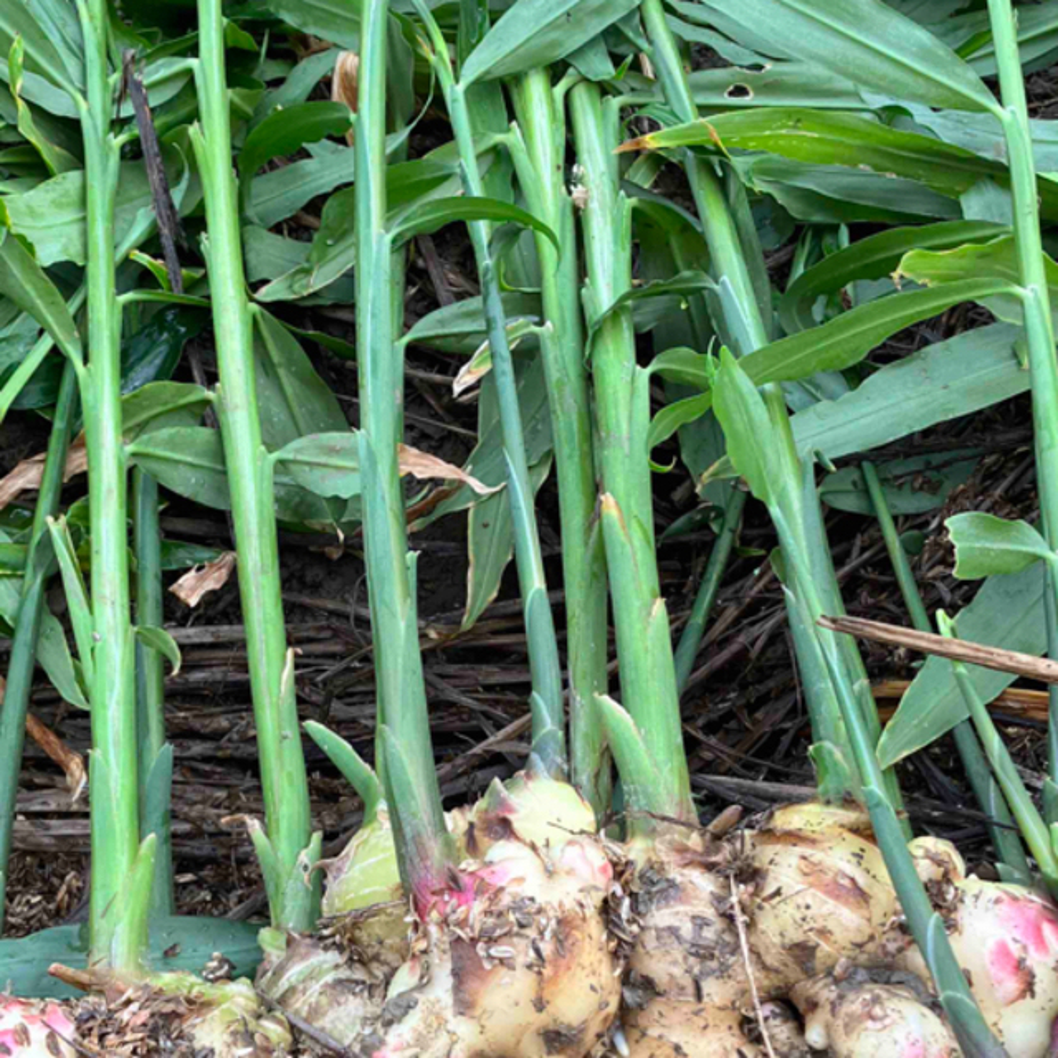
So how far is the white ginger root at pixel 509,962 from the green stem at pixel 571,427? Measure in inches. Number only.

6.6

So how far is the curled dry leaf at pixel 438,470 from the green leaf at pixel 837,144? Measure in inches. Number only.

6.1

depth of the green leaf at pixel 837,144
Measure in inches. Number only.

20.9

